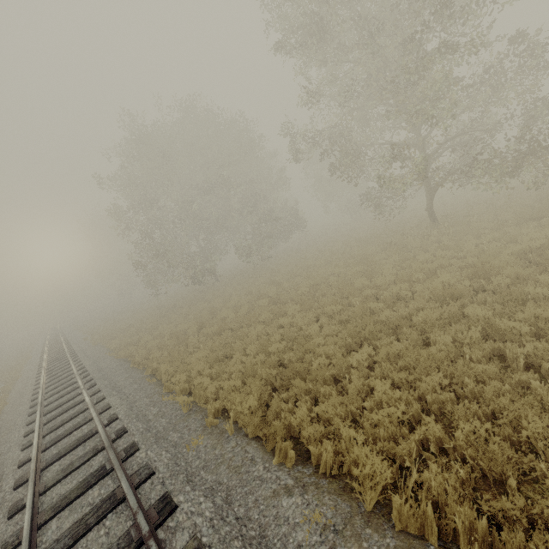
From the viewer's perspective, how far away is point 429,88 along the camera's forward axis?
10.9 metres

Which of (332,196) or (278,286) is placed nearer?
(278,286)

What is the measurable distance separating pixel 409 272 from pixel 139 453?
1046cm

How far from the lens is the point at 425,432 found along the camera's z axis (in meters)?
4.61

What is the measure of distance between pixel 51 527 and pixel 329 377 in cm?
620

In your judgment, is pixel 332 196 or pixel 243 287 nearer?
pixel 243 287

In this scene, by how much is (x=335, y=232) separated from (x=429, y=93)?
70.7 ft

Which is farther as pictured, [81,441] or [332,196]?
[332,196]

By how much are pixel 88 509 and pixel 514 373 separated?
830 centimetres

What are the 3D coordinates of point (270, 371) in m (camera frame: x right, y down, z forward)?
(-0.11, 2.75, 7.77)

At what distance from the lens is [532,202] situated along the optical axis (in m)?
13.9

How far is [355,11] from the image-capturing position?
12180 mm

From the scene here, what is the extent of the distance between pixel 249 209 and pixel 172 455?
2237 cm

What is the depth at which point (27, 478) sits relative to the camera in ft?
22.7

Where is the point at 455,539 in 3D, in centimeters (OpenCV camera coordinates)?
(211, 311, 321)

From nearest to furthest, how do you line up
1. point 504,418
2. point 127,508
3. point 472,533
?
1. point 472,533
2. point 504,418
3. point 127,508

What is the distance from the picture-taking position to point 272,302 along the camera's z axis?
586 inches

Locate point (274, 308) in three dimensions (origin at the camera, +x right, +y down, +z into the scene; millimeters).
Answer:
(-20, 1551, 12562)

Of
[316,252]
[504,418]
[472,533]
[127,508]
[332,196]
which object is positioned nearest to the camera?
[472,533]

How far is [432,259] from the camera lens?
465 inches

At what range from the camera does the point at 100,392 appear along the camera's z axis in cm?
1093

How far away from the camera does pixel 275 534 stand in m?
3.67
